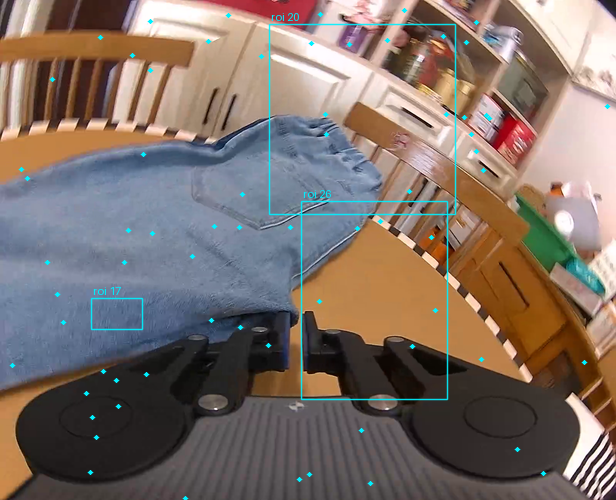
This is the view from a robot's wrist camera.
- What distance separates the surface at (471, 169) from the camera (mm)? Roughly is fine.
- Roughly 1011mm
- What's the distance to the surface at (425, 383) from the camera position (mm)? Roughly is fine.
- Roughly 64mm
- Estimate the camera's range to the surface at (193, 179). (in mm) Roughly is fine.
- Roughly 241mm
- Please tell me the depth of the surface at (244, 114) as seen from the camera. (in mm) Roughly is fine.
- Roughly 886mm
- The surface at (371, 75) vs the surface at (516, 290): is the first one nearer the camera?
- No
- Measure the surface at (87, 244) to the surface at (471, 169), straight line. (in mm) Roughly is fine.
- Roughly 1260mm
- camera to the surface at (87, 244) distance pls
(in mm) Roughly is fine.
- Roughly 140mm
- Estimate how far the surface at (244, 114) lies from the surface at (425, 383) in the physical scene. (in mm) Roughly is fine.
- Roughly 983mm
